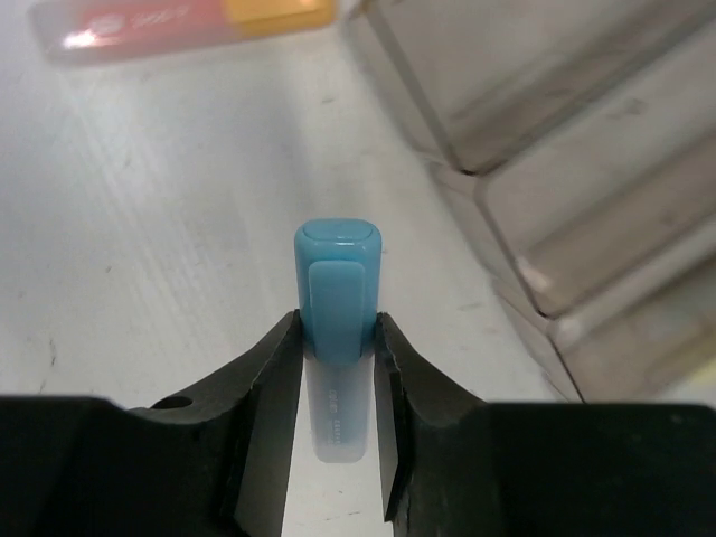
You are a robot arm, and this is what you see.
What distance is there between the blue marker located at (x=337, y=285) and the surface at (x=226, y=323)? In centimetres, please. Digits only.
13.2
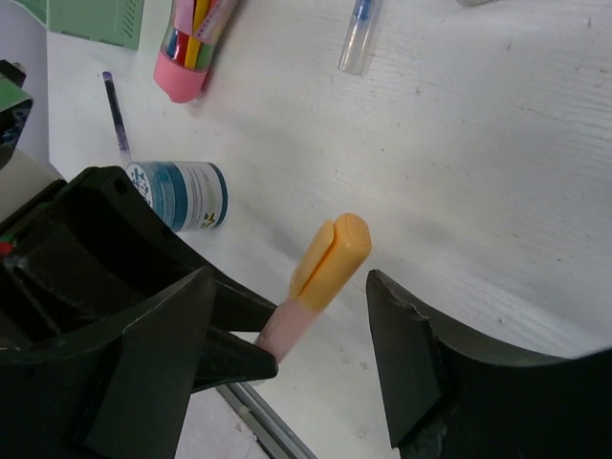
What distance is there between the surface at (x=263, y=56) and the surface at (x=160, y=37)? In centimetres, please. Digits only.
17.4
